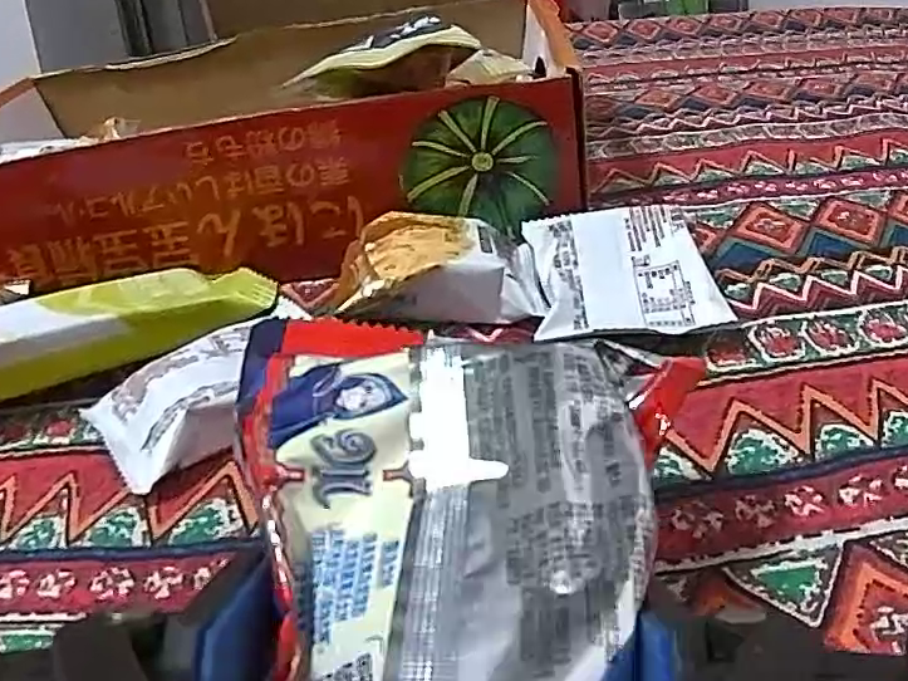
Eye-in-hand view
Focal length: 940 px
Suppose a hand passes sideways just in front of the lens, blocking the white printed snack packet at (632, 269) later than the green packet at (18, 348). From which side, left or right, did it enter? Left.
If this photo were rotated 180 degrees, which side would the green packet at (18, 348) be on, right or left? Right.
